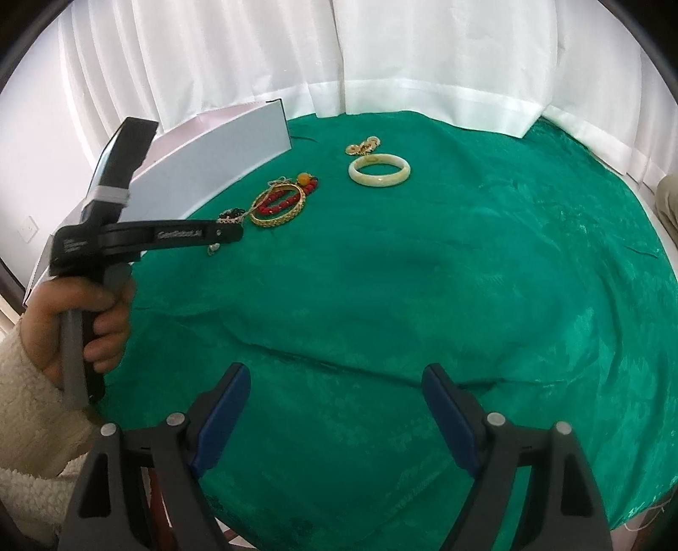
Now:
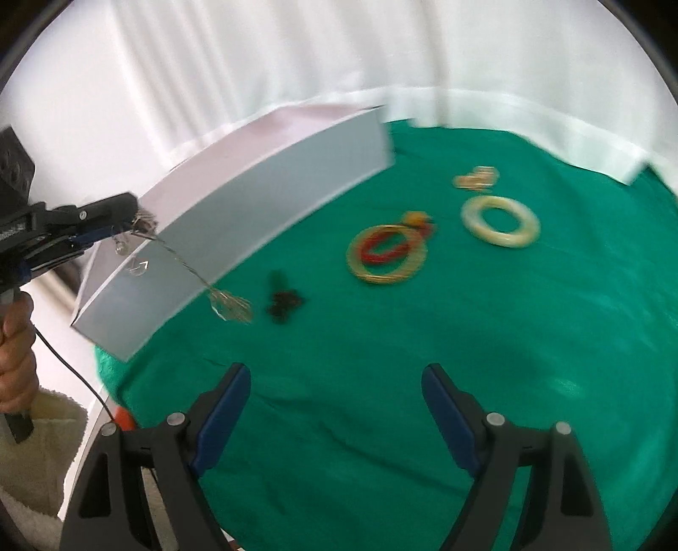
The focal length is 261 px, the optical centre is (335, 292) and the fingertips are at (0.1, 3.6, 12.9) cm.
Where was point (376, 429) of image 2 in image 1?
[265, 323]
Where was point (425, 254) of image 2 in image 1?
[304, 200]
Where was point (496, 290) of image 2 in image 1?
[372, 215]
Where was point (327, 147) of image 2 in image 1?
[234, 135]
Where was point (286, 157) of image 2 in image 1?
[195, 149]
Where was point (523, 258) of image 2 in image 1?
[401, 192]
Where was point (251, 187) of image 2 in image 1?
[167, 176]
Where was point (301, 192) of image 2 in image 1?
[211, 175]
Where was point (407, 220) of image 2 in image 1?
[297, 181]
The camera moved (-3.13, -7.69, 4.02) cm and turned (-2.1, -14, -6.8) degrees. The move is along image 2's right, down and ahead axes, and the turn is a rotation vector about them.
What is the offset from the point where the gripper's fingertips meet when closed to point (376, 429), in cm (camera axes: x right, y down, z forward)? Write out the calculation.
In image 1: (265, 323)
Lens distortion: too large to triangulate
Estimated depth ≈ 15.4 cm
Right of the camera ≈ 2.7 cm
Down from the camera ≈ 9.0 cm
Offset = (right, down, depth) − fingertips = (2.7, 9.0, 15.4) − (0.1, 3.6, 12.9) = (2.6, 5.4, 2.5) cm
If I closed now, would that point be between the fingertips? no
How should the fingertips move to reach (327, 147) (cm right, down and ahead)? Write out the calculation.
In image 1: (234, 135)
Lens distortion: too large to triangulate
Estimated depth ≈ 28.4 cm
Right of the camera ≈ -0.9 cm
Down from the camera ≈ -17.8 cm
Offset = (right, down, depth) − fingertips = (-0.9, -17.8, 28.4) − (0.1, 3.6, 12.9) = (-1.0, -21.4, 15.5) cm
If I closed now, would that point be between the fingertips? no
